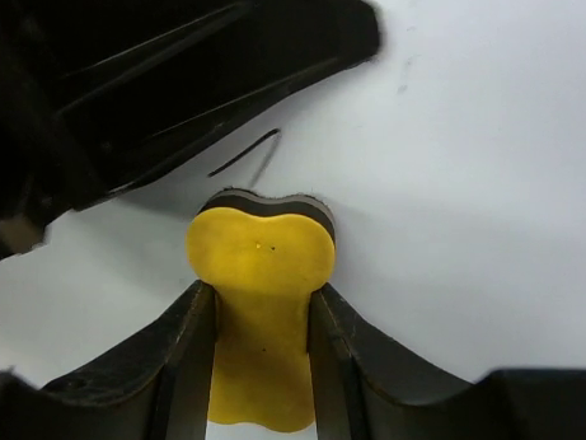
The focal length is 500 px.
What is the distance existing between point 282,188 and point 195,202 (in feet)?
0.08

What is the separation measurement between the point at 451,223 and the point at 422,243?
0.033ft

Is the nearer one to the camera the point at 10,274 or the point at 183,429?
the point at 183,429

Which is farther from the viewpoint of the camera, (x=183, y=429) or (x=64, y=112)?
(x=64, y=112)

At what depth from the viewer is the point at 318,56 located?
12.4 centimetres

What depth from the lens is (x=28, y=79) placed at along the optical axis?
0.09 meters

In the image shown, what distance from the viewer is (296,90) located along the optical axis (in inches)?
5.01

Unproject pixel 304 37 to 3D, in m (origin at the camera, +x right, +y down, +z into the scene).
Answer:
(0.003, -0.044, 0.120)

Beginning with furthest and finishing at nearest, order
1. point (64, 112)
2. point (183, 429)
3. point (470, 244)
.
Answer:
point (470, 244)
point (64, 112)
point (183, 429)

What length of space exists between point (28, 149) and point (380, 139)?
0.09 meters

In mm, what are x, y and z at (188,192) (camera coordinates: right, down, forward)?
(-29, -8, 140)

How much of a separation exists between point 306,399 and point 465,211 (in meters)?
0.07

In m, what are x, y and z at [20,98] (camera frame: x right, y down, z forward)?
(-0.053, -0.024, 0.094)

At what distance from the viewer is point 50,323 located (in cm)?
15.0

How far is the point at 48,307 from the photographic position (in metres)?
0.15

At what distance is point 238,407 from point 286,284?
4.4 centimetres

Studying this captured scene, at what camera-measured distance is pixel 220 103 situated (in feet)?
0.40

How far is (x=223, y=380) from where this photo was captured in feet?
0.47

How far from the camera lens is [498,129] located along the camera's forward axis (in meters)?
0.14

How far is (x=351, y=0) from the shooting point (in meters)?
0.12

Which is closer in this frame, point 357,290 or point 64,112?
point 64,112

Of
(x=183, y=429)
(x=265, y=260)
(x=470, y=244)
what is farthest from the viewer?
(x=470, y=244)
